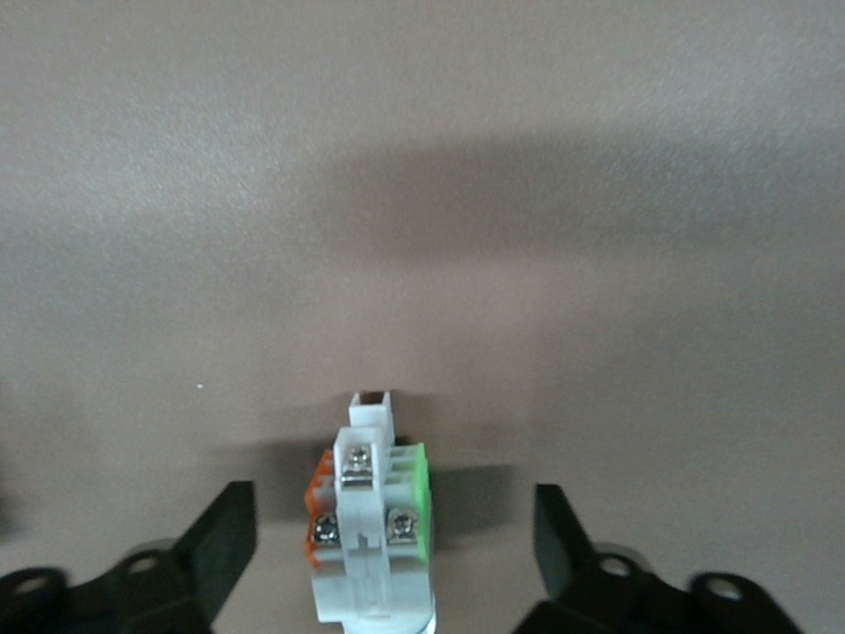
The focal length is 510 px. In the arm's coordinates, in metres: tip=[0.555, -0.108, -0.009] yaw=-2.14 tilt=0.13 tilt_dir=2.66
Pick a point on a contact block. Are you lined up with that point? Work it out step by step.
Contact block: pixel (370, 522)
Going straight down, the gripper lands at: (394, 516)
Gap right in the image ≈ -0.004 m
Gap up in the image ≈ 0.023 m
Image right, in the arm's axes = (cos(yaw), sin(yaw)) = (cos(-2.14), sin(-2.14)) = (-0.539, -0.842)
Image up, in the arm's axes = (-sin(yaw), cos(yaw)) = (0.842, -0.539)
Move = gap right · image right + gap up · image up = -0.004 · (-0.539, -0.842) + 0.023 · (0.842, -0.539) = (0.022, -0.009) m
Target = tip + move = (0.555, -0.108) + (0.022, -0.009) = (0.577, -0.117) m
Distance to move = √(0.022² + (-0.009)²) = 0.024 m
Lined up (within 0.02 m)? 0.024 ≥ 0.02, so no
